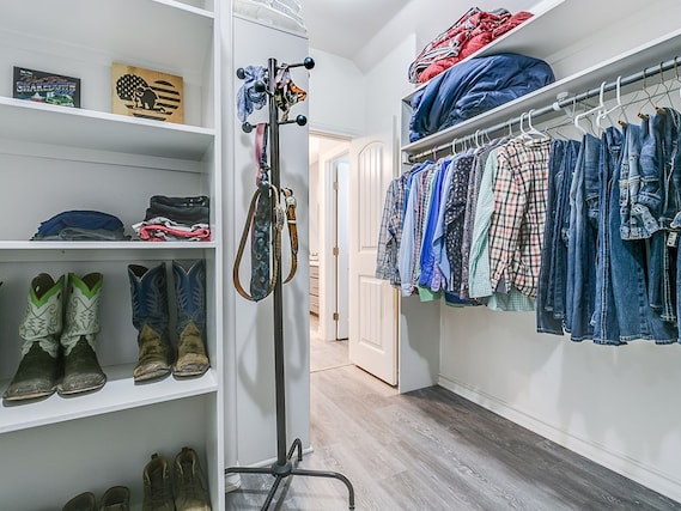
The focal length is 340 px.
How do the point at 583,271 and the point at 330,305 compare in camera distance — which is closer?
the point at 583,271

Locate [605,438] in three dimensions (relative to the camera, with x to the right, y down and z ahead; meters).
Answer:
(1.20, 0.83, 1.53)

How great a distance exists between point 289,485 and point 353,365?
158 centimetres

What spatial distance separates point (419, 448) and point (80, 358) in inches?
59.3

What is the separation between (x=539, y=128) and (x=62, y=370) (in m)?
2.23

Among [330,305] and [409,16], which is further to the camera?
[330,305]

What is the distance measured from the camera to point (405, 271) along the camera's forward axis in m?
1.82

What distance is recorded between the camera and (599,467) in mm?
1523

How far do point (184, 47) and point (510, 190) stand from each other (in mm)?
1312

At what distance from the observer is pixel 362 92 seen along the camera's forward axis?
2877 millimetres

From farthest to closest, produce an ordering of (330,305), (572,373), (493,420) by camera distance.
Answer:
(330,305) → (493,420) → (572,373)

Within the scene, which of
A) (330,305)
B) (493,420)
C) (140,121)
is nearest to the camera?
(140,121)

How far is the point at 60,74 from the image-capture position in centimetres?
114

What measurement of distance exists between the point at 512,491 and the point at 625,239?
1084 millimetres

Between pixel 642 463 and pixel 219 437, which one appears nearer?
pixel 219 437

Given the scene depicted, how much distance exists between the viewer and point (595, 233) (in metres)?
1.15

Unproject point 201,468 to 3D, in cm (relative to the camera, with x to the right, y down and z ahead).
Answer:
(-55, 84, 135)

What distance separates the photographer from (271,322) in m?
1.50

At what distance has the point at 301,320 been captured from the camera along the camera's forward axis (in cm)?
158

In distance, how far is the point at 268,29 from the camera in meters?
1.50

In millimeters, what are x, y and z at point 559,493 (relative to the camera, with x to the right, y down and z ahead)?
(887, 963, 1366)

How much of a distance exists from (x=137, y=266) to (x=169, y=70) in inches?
29.2

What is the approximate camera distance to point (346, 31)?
8.19 ft
